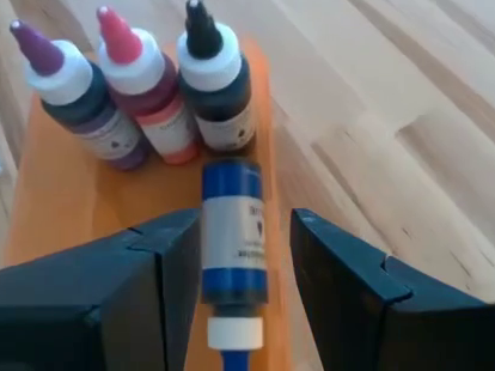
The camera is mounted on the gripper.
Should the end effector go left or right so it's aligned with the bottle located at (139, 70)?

left

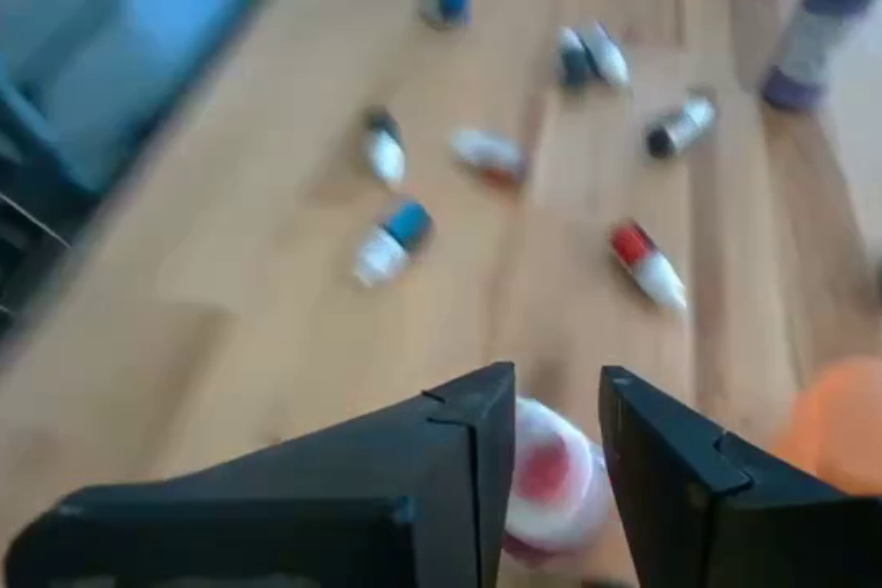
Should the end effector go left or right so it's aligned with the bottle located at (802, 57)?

right

